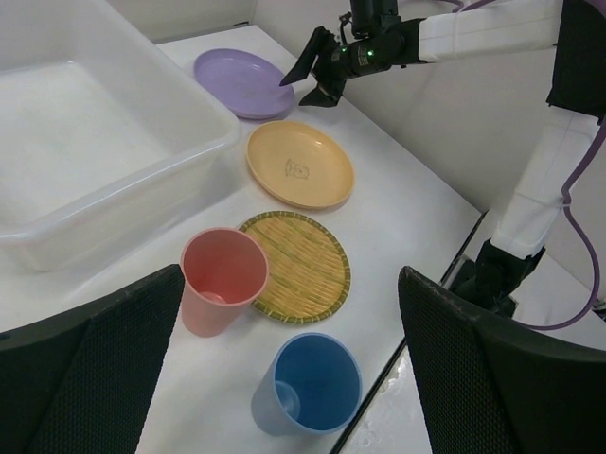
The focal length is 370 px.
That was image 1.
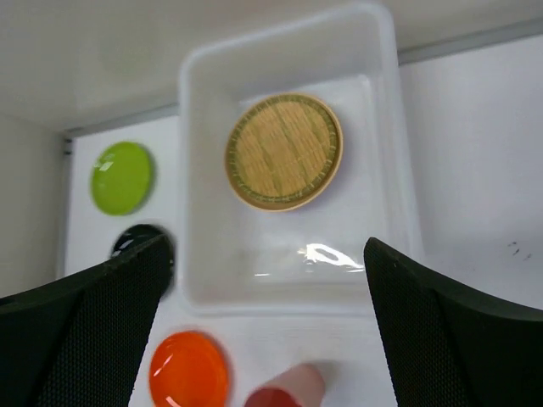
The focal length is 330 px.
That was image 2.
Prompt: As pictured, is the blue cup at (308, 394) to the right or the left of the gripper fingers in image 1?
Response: Right.

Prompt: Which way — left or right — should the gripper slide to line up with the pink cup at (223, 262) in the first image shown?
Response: Left.

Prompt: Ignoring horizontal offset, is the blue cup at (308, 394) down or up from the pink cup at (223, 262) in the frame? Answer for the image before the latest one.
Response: Down.

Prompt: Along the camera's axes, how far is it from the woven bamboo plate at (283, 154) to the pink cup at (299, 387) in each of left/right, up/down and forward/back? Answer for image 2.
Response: Right 1.6 centimetres, then down 29.2 centimetres, then back 14.2 centimetres.

